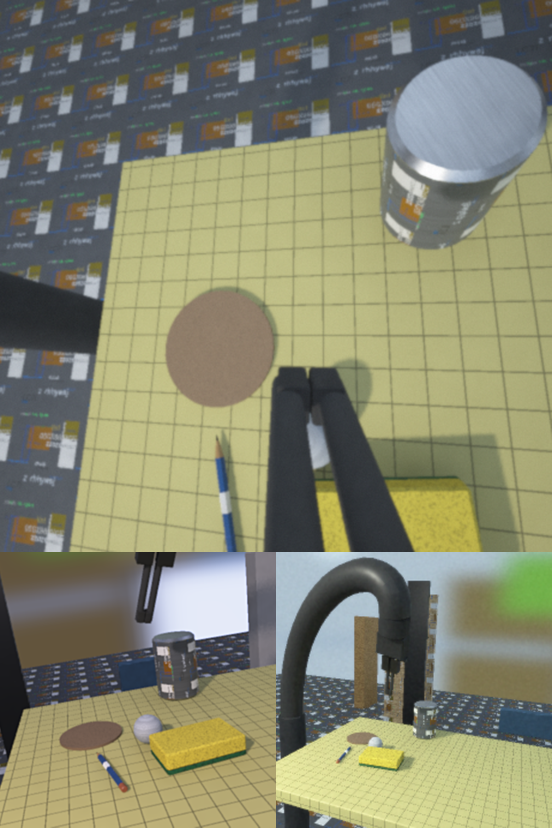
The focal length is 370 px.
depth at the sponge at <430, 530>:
21.4 centimeters
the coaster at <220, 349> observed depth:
29.5 centimeters
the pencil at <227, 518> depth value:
25.8 centimeters
